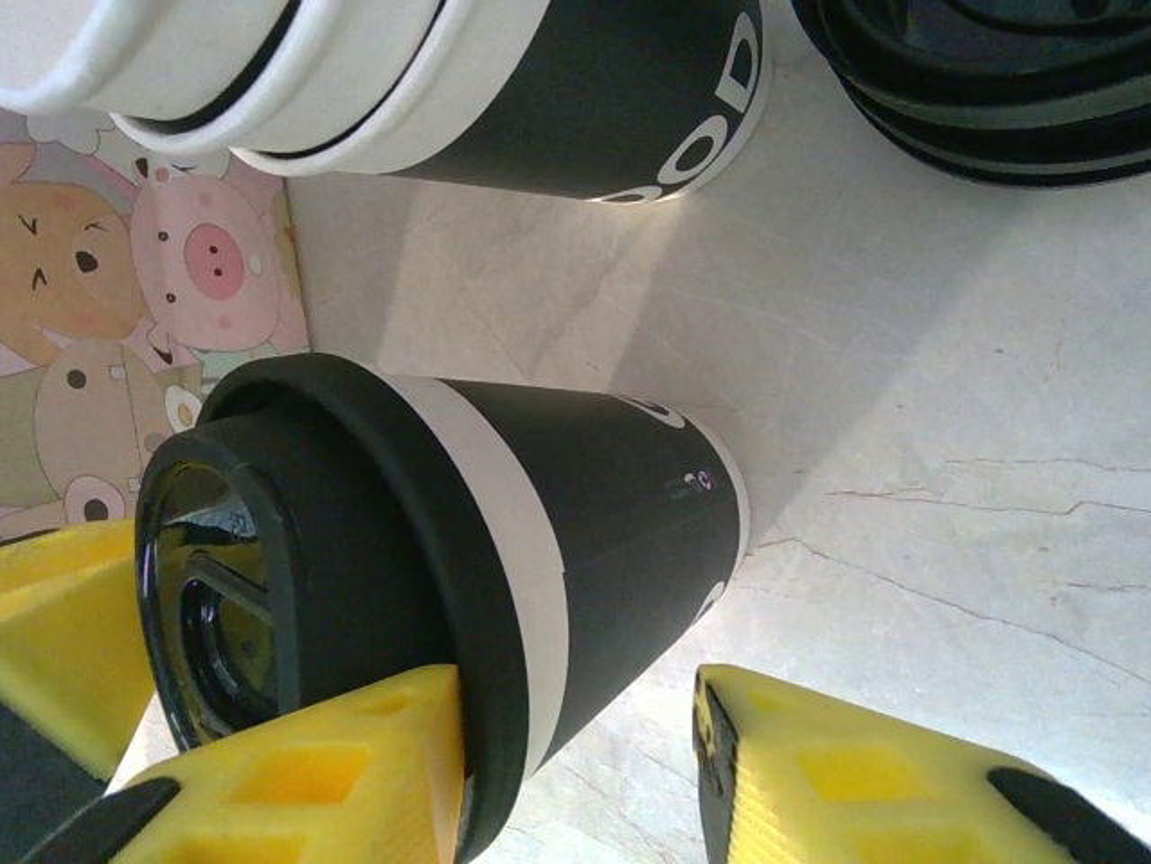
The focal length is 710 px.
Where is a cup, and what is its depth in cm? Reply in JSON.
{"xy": [353, 526], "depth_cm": 9.3}
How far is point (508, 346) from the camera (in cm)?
23.5
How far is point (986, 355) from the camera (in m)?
0.151
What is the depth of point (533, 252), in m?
0.225
